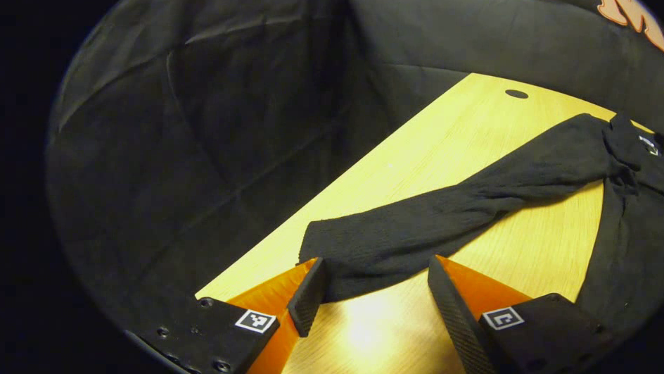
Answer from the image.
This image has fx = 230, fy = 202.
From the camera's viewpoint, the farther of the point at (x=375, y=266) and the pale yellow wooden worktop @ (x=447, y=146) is the pale yellow wooden worktop @ (x=447, y=146).
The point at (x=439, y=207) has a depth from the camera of 0.15 meters.
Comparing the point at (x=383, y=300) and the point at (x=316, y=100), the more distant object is the point at (x=316, y=100).
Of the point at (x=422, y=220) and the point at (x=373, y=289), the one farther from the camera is the point at (x=422, y=220).
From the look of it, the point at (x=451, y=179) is 0.17 meters from the camera.
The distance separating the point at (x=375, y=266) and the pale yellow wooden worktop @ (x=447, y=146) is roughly 0.16 meters.
